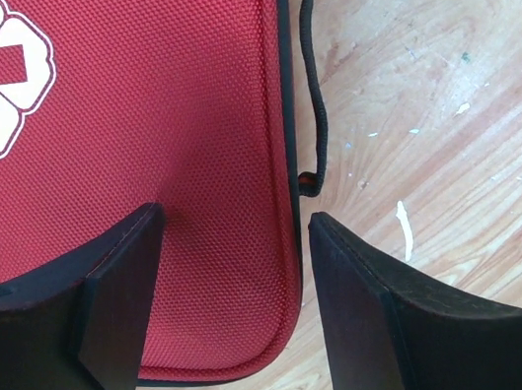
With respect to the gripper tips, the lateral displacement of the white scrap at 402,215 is 90 millimeters to the right.
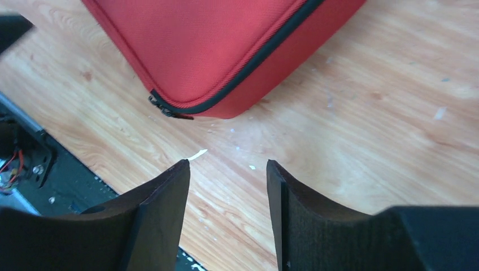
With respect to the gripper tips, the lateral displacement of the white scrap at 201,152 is 36 millimeters to the left.
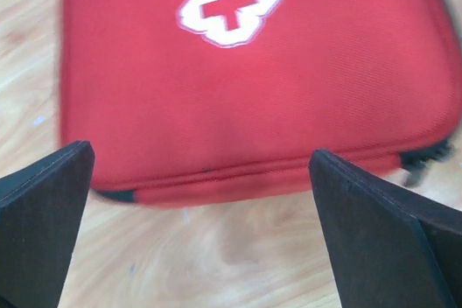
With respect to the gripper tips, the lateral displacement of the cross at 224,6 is 13 millimeters to the right.
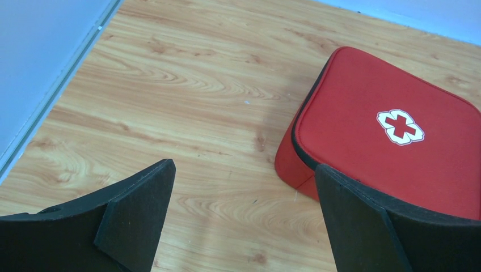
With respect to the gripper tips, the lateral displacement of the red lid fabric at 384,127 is 185 millimeters to the right.
